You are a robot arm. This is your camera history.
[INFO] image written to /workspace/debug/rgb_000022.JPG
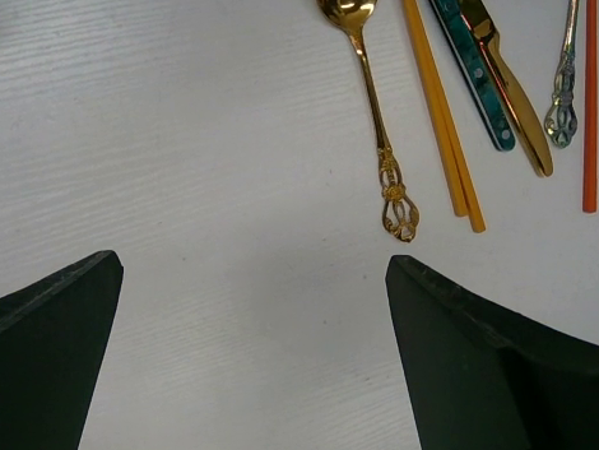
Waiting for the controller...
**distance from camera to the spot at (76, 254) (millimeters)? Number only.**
283

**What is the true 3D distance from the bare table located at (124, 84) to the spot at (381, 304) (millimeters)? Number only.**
214

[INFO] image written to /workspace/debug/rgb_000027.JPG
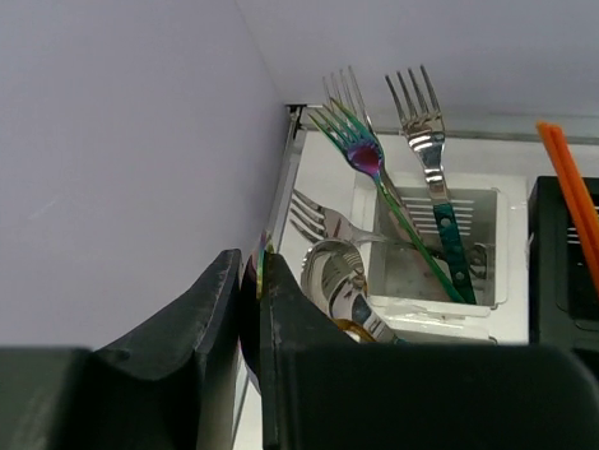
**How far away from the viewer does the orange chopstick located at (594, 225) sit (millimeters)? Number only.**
295

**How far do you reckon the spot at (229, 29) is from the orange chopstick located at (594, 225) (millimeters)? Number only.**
310

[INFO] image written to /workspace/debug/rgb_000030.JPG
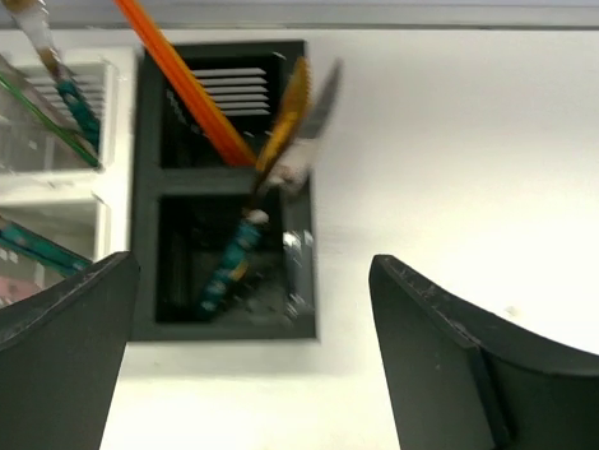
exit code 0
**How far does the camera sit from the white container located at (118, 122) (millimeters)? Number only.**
299

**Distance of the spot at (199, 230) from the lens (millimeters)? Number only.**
375

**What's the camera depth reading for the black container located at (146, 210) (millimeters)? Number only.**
287

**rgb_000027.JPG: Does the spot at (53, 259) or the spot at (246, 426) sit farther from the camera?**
spot at (246, 426)

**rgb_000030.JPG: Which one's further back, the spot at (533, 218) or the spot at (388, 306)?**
spot at (533, 218)

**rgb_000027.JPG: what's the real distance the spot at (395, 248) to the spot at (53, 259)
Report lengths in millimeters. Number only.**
212

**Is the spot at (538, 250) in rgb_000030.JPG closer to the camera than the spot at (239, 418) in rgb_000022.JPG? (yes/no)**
No

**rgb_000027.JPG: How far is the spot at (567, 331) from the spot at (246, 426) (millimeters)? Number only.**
271

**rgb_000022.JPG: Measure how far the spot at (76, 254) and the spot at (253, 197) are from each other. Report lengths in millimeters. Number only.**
109

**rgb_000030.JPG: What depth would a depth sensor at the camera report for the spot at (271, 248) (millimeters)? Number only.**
396

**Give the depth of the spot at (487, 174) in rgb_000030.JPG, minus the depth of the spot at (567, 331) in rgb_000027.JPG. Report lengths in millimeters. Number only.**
160

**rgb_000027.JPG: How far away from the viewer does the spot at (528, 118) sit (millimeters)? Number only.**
471

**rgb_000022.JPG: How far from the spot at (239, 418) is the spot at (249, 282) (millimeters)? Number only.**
93

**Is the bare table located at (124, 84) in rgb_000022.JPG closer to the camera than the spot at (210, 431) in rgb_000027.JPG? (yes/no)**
No

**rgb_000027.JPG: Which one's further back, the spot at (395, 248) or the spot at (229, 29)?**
spot at (229, 29)

